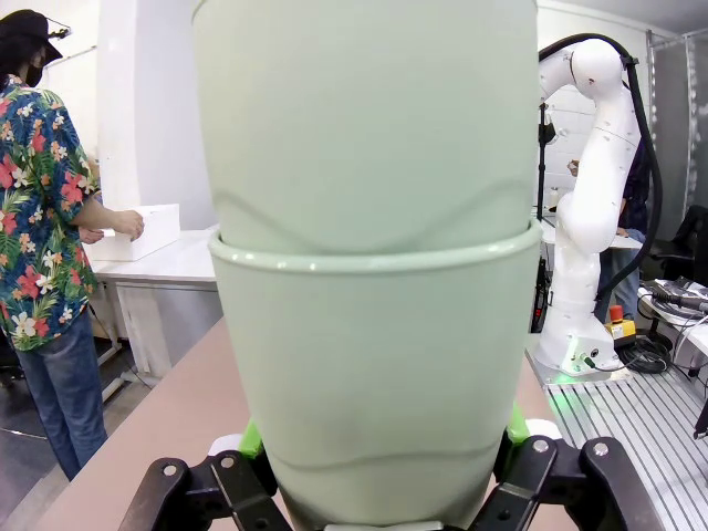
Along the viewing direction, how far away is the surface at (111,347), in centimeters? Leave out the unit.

243.9

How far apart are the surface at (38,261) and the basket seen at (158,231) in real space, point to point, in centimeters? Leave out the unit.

68.7

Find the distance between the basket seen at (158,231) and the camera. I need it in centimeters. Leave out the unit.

143.6

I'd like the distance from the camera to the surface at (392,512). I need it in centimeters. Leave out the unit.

8.7

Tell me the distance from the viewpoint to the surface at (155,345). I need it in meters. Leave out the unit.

2.069

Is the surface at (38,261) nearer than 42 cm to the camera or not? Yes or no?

no

